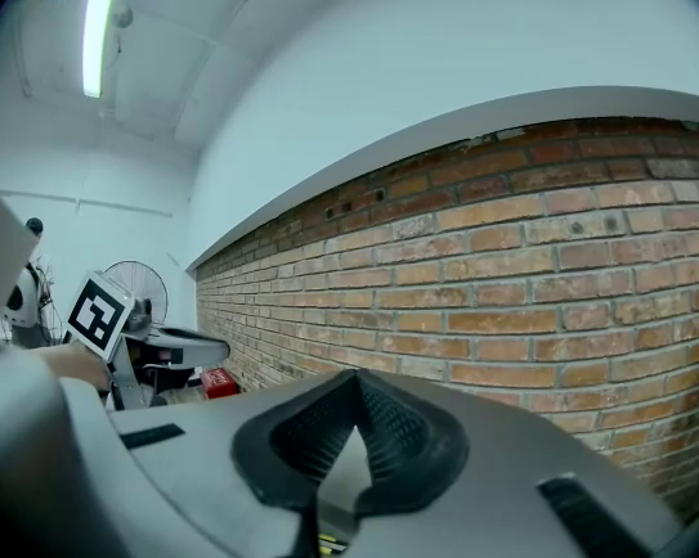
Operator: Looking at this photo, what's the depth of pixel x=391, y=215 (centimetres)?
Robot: 48.6 cm
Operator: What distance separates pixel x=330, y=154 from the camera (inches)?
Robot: 17.2 in
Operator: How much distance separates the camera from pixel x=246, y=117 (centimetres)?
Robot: 91.4 cm
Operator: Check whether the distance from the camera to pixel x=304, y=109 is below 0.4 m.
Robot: no
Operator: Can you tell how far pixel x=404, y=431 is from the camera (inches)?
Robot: 2.6 in
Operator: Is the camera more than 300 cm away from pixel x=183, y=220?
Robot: no
